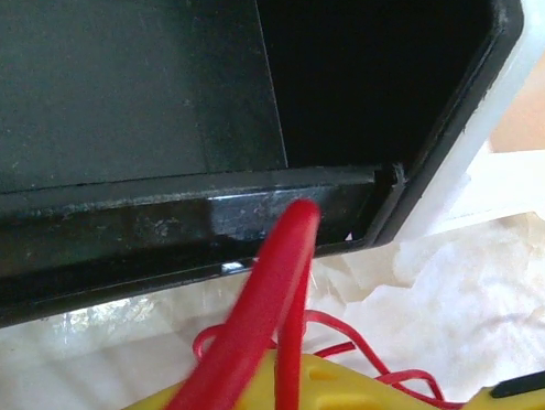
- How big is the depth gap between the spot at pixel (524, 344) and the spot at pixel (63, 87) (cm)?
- 8.9 cm
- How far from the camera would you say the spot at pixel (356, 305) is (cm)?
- 15.3 cm
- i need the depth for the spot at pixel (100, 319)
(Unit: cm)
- 10.9 cm
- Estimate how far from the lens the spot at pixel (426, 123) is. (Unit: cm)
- 9.9 cm
